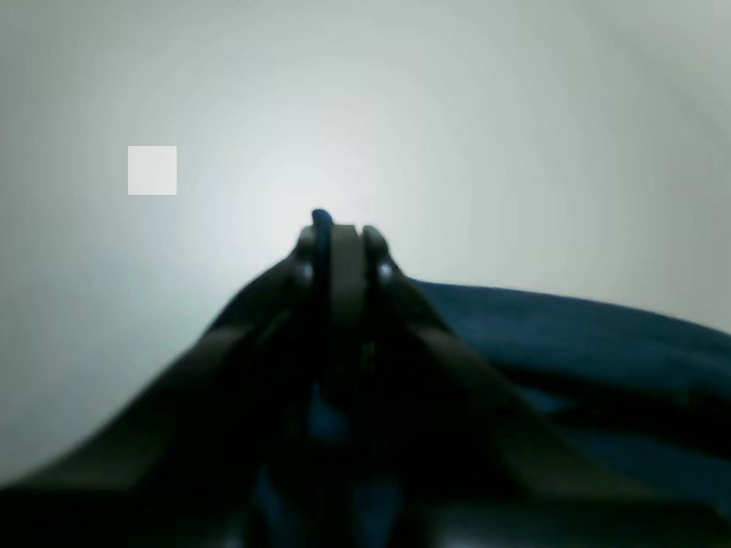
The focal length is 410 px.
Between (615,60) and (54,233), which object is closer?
(54,233)

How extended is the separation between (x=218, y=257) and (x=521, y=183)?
0.138 metres

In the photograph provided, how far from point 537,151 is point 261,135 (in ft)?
0.423

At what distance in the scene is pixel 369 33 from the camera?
7.96 inches

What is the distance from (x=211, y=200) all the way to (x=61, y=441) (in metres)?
0.097

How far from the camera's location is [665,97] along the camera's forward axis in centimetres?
23.6

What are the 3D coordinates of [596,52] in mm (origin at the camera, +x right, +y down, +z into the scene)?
(124, -120, 235)

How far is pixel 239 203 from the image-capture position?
0.161 meters

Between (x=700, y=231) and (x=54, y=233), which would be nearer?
(x=54, y=233)

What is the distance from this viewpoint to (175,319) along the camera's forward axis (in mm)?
143

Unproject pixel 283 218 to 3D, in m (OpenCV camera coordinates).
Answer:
(-0.033, -0.022, 0.163)

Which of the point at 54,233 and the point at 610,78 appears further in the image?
the point at 610,78

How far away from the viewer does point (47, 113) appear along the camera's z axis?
153 mm

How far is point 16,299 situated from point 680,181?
296 mm

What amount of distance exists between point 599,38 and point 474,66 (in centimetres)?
8.4

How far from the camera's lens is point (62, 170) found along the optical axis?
14.9 cm

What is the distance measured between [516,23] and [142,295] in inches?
9.05

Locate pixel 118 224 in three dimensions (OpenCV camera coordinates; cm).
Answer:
(-9.3, -1.9, 14.8)

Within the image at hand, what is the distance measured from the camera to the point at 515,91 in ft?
0.697

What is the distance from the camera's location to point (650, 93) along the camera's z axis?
0.771 feet

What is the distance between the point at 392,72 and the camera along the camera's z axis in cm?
19.8
